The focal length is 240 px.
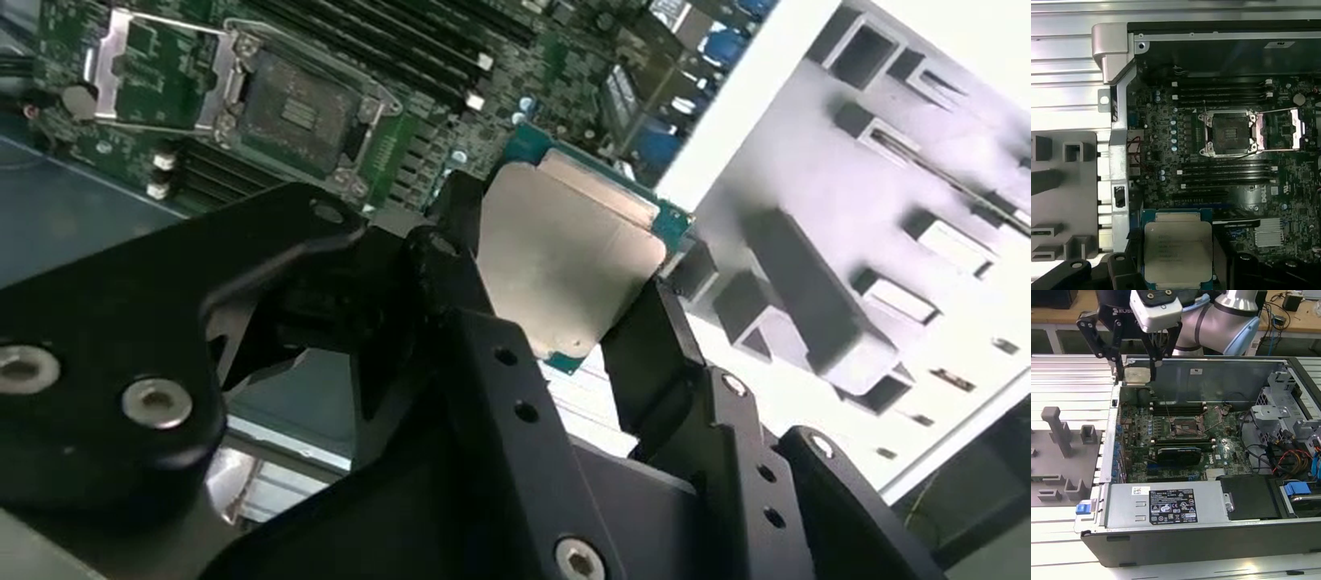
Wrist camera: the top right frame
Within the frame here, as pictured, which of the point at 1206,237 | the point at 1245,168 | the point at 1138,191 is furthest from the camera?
the point at 1245,168

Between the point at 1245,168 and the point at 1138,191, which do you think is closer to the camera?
the point at 1138,191

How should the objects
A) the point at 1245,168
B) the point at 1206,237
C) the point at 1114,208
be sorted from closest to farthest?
the point at 1206,237 < the point at 1114,208 < the point at 1245,168

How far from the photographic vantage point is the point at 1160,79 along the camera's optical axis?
0.382m

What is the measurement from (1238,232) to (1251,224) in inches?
3.00

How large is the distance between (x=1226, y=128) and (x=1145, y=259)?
0.918 ft

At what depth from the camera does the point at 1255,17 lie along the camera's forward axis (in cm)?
41.2

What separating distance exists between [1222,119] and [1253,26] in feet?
0.540

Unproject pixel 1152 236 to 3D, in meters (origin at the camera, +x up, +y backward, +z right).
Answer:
(-0.056, -0.144, -0.015)

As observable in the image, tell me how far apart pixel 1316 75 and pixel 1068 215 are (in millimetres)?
470

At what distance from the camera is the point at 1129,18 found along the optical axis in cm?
39.8

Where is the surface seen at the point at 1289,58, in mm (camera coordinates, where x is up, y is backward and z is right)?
(117, -329, 153)

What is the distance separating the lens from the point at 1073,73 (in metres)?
0.388

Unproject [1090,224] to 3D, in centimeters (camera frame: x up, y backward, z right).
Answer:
(-12.9, -37.9, -13.9)

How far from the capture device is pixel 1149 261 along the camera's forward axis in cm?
14.3

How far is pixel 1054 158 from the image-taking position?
0.378 meters

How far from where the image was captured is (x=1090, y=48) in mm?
391

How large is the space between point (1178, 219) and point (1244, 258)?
48 mm

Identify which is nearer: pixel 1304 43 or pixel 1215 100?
pixel 1304 43

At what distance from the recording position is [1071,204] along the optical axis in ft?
1.238

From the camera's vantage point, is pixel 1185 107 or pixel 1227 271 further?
pixel 1185 107

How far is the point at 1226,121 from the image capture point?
0.387 meters
